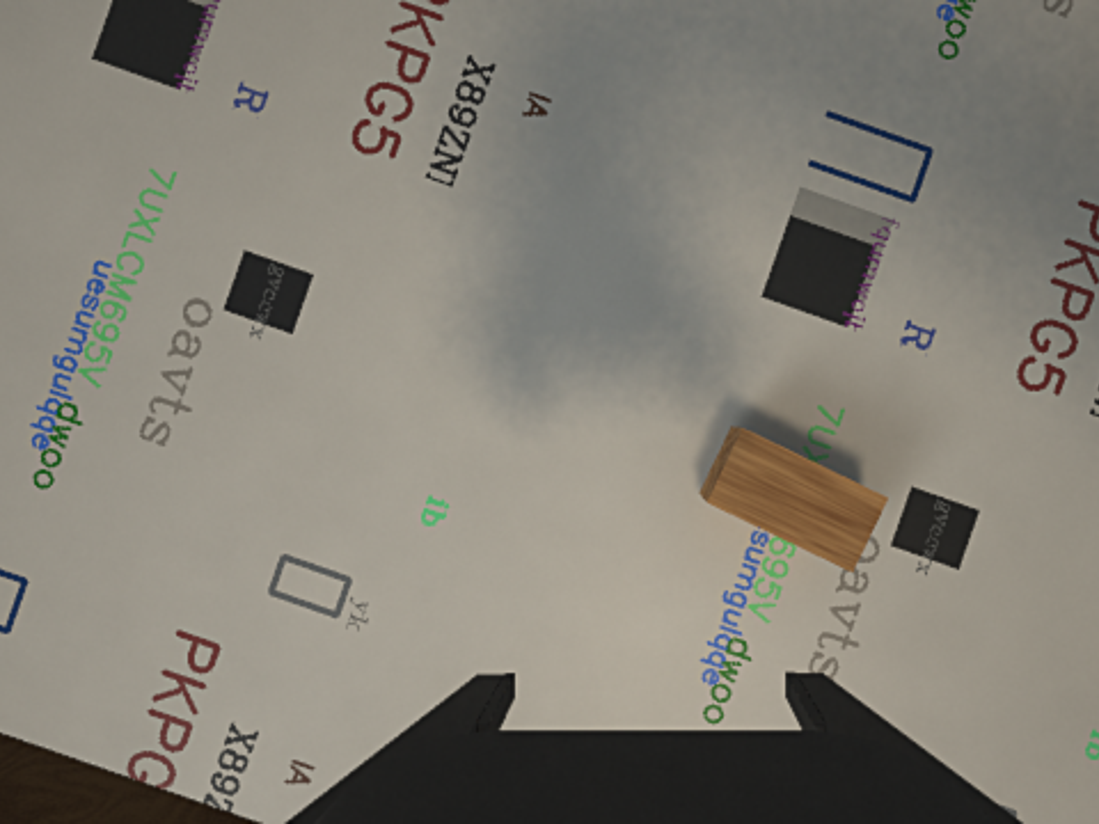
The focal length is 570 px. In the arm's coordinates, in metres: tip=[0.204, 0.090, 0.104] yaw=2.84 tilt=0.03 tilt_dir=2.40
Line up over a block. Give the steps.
Block: at (793, 497)
Going straight down, the gripper lands at: (641, 556)
Error right in the image ≈ 0.059 m
Error up in the image ≈ 0.029 m
Image right, in the arm's axes = (cos(yaw), sin(yaw)) = (cos(2.84), sin(2.84)) = (-0.955, 0.297)
Image up, in the arm's axes = (-sin(yaw), cos(yaw)) = (-0.297, -0.955)
Move = error right × image right + error up × image up = 0.059 × (-0.955, 0.297) + 0.029 × (-0.297, -0.955) = (-0.065, -0.010) m
Target = tip + move = (0.204, 0.090) + (-0.065, -0.010) = (0.139, 0.080) m
Distance to move = √((-0.065)² + (-0.010)²) = 0.066 m
Already lined up (within 0.02 m)? 0.066 ≥ 0.02, so no
